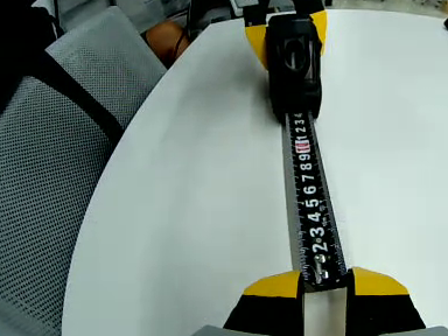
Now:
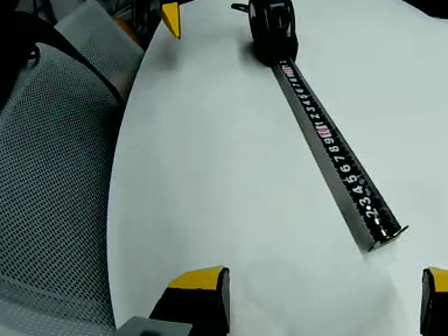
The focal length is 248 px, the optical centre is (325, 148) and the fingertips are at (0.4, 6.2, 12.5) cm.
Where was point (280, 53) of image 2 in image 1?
[296, 104]
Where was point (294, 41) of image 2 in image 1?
[317, 90]
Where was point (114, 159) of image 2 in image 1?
[93, 195]
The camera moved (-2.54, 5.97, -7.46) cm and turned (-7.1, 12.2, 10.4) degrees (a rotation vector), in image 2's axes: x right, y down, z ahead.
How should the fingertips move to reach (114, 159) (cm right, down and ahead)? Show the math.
In image 1: (93, 195)
Lens distortion: too large to triangulate
Estimated depth ≈ 18.7 cm
Right of the camera ≈ -21.8 cm
Down from the camera ≈ 1.1 cm
From the fingertips = (right, down, depth) - fingertips = (-21.8, 1.1, 18.7) - (0.4, 6.2, 12.5) = (-22.2, -5.1, 6.2) cm
Would the fingertips close on that exact spot? no
